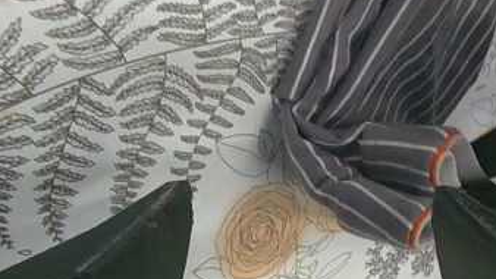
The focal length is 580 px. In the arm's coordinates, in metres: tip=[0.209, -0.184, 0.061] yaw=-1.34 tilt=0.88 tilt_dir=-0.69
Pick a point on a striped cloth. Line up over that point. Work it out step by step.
Striped cloth: at (391, 52)
Spot straight below the gripper: (211, 145)
Offset right in the image ≈ 0.068 m
Offset up in the image ≈ 0.020 m
Image right, in the arm's axes = (cos(yaw), sin(yaw)) = (cos(-1.34), sin(-1.34)) = (0.229, -0.973)
Image up, in the arm's axes = (-sin(yaw), cos(yaw)) = (0.973, 0.229)
Move = offset right · image right + offset up · image up = 0.068 · (0.229, -0.973) + 0.020 · (0.973, 0.229) = (0.035, -0.062) m
Target = tip + move = (0.209, -0.184) + (0.035, -0.062) = (0.244, -0.246) m
Length of the move = √(0.035² + (-0.062)²) = 0.071 m
Lined up before the move (within 0.02 m)? 0.071 ≥ 0.02, so no
